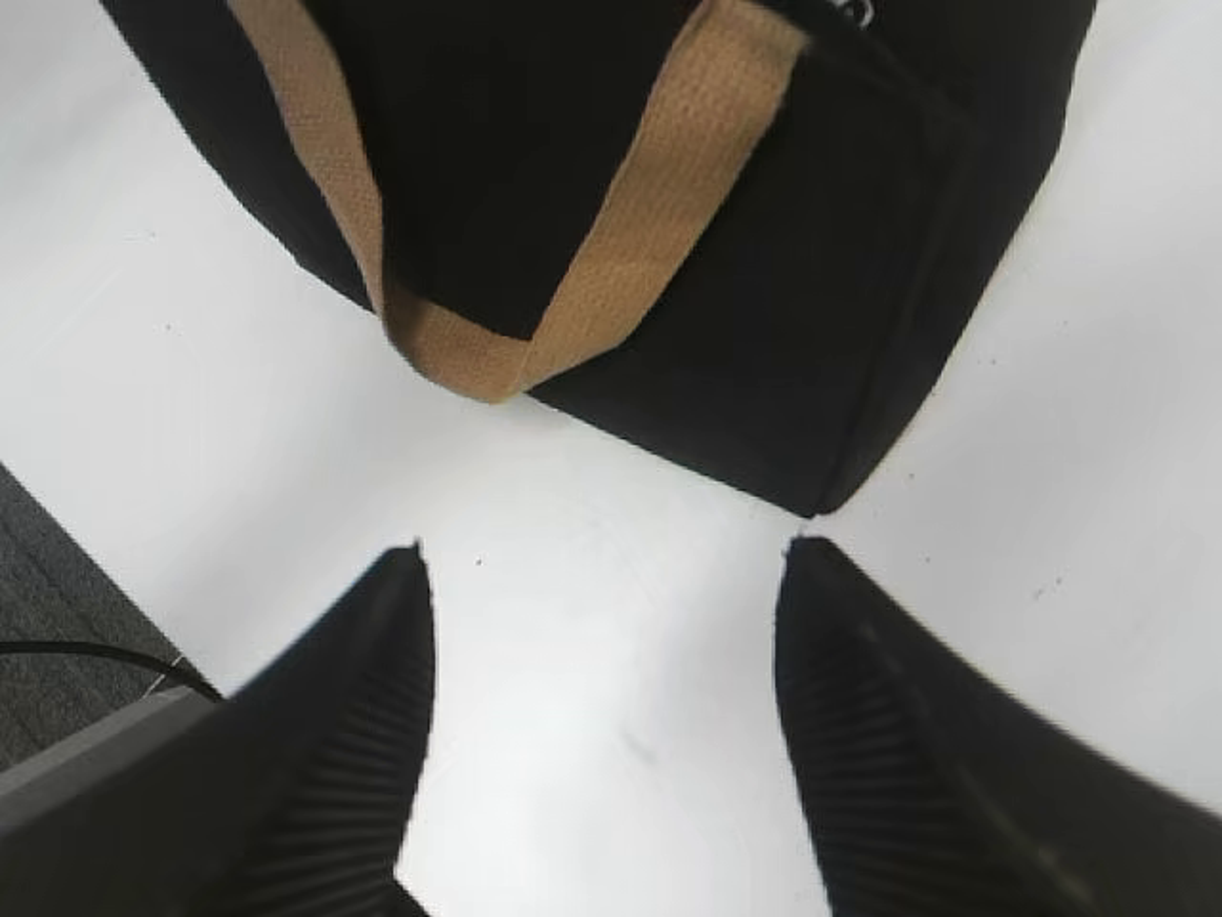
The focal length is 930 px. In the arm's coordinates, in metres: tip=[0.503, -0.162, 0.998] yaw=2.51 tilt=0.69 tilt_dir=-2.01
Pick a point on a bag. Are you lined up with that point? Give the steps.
Bag: pixel (631, 213)
Spot straight below the gripper: (691, 648)
Gap right in the picture ≈ -0.003 m
Gap up in the picture ≈ 0.098 m
Picture right, in the arm's axes = (cos(yaw), sin(yaw)) = (cos(2.51), sin(2.51)) = (-0.807, 0.590)
Picture up, in the arm's axes = (-sin(yaw), cos(yaw)) = (-0.590, -0.807)
Move = gap right × picture right + gap up × picture up = -0.003 × (-0.807, 0.590) + 0.098 × (-0.590, -0.807) = (-0.055, -0.081) m
Target = tip + move = (0.503, -0.162) + (-0.055, -0.081) = (0.448, -0.243) m
Length of the move = √((-0.055)² + (-0.081)²) = 0.098 m
Lined up (within 0.02 m)? 0.098 ≥ 0.02, so no
